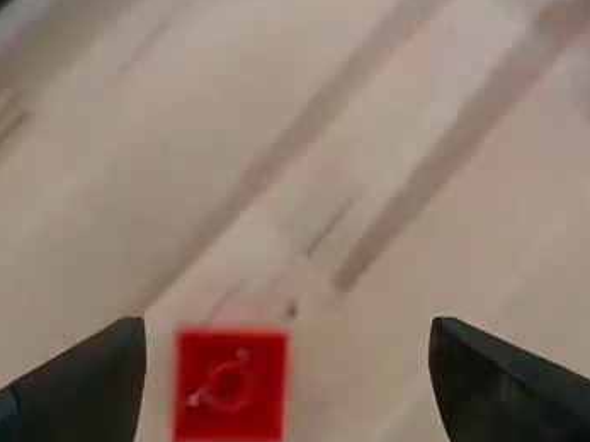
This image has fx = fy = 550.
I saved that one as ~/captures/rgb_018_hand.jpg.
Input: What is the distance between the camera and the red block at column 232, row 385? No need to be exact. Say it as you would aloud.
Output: Seventeen centimetres.
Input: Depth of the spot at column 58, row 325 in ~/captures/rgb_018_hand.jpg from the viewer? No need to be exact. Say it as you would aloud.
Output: Sixteen centimetres.
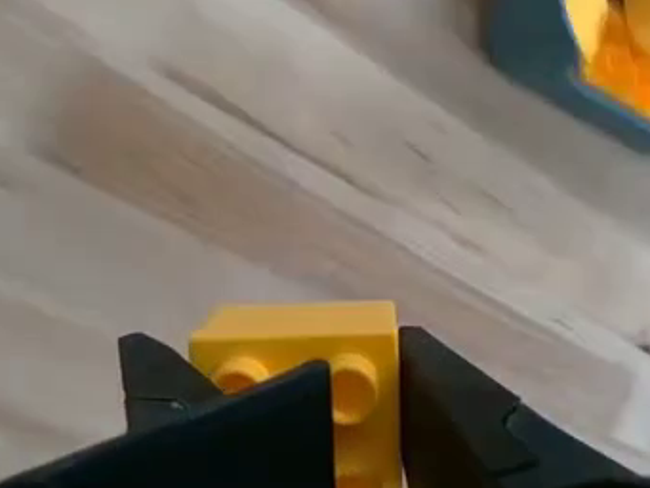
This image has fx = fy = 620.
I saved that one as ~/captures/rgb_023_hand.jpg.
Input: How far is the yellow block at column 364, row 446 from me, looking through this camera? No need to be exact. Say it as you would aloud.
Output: Ten centimetres.
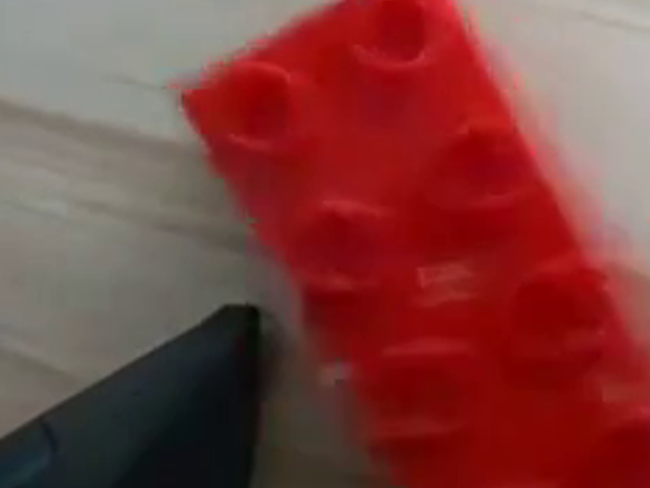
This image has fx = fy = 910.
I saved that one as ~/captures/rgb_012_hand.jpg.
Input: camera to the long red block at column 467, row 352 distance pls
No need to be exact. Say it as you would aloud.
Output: Nine centimetres.
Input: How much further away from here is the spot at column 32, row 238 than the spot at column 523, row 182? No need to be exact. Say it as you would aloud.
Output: Three centimetres.
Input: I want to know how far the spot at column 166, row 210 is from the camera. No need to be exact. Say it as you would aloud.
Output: Twelve centimetres.
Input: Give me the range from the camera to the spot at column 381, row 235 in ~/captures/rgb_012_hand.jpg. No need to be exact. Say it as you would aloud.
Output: Nine centimetres.
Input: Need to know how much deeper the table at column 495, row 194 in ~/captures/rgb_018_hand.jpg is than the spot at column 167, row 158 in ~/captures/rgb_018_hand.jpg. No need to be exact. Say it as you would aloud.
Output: Three centimetres.
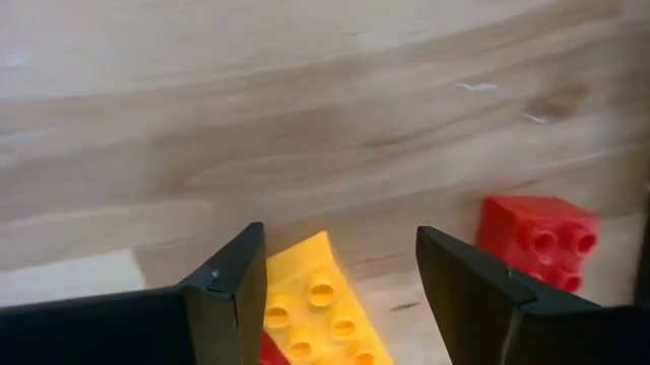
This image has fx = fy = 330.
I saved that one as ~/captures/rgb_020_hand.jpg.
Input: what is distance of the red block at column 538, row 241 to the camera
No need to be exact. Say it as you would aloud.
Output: Twelve centimetres.
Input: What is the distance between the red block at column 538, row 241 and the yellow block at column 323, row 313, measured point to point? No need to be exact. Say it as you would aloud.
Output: Eight centimetres.
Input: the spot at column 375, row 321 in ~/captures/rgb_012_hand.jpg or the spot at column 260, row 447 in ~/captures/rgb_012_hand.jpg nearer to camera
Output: The spot at column 375, row 321 in ~/captures/rgb_012_hand.jpg.
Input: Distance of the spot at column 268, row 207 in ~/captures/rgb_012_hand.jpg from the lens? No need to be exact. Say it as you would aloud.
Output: Nine centimetres.
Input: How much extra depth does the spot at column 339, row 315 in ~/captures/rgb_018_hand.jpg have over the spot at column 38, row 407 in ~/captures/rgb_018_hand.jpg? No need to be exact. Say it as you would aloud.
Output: Twelve centimetres.
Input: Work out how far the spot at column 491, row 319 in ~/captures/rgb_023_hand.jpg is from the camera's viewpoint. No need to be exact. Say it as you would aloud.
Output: Twenty-seven centimetres.
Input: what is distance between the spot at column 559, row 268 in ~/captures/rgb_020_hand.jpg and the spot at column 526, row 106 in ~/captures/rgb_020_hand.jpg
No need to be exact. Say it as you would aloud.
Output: Six centimetres.
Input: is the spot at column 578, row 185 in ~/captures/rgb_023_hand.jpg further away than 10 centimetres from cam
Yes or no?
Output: Yes.
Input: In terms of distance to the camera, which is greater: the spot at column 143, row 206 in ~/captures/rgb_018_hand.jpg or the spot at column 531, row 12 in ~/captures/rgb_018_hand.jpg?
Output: The spot at column 531, row 12 in ~/captures/rgb_018_hand.jpg.
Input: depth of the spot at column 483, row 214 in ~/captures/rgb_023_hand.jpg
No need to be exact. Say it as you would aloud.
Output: Twenty-seven centimetres.
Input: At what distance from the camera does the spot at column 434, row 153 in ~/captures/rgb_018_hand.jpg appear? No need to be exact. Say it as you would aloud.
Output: Nineteen centimetres.
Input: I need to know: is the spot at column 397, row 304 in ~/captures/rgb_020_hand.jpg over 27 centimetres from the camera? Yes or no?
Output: No.
